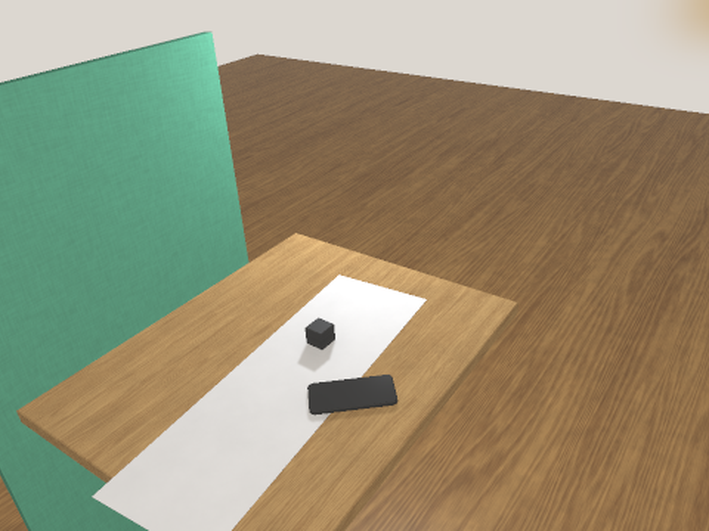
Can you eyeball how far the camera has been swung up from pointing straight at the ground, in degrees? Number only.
59
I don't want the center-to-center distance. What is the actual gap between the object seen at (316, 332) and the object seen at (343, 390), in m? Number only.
0.090
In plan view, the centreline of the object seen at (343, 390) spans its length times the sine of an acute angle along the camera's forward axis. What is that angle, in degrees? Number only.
7
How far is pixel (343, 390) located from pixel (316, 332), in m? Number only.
0.132
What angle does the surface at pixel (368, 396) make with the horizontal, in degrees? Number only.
0
